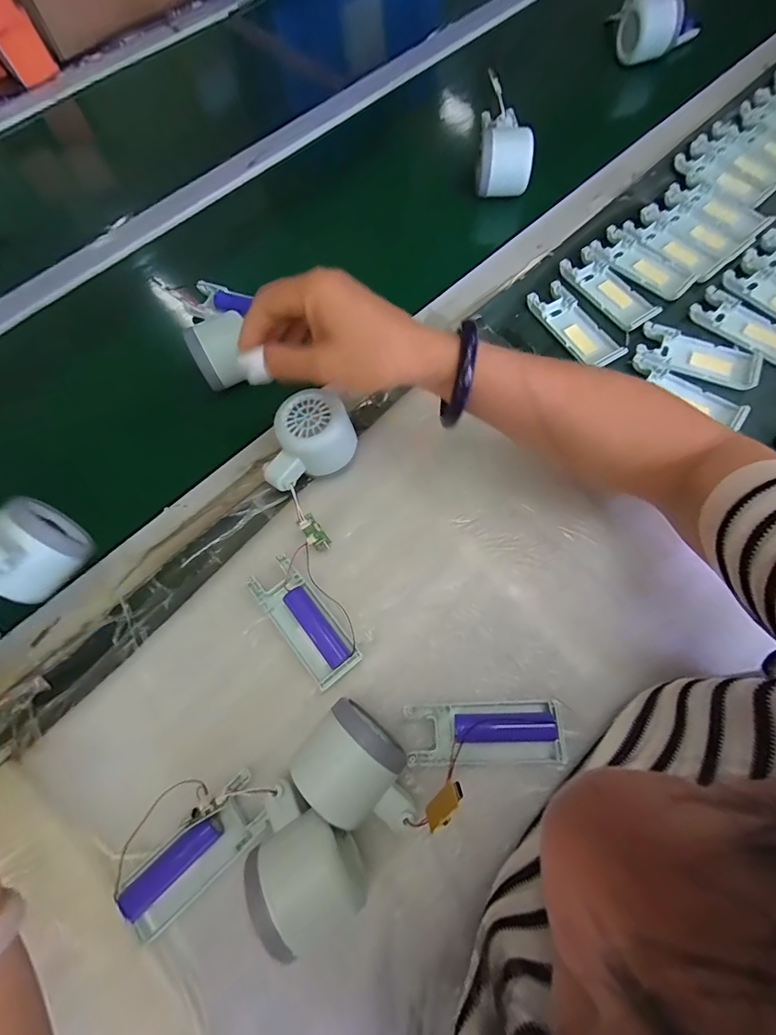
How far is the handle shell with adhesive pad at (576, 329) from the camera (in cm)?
43.4
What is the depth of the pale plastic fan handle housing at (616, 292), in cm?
44.7
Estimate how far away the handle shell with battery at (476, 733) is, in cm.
29.7
